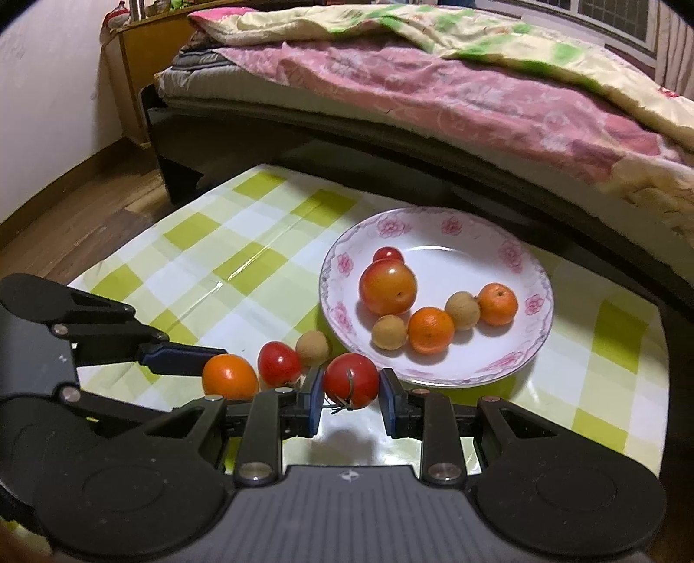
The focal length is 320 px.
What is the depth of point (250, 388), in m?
0.157
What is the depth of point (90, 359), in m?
0.111
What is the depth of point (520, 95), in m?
0.209
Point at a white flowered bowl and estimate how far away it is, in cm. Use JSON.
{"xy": [454, 251], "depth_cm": 28.6}
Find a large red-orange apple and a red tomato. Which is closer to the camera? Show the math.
Large red-orange apple: at (386, 282), depth ~ 22.3 cm
Red tomato: at (358, 393), depth ~ 13.4 cm
Compare the depths: 13.4 < 22.3
Answer: red tomato
